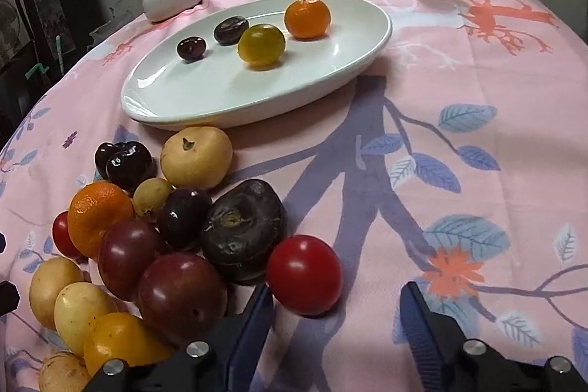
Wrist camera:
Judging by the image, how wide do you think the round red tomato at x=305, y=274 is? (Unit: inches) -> 1.3 inches
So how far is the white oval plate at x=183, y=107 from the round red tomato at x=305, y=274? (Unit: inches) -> 7.8 inches
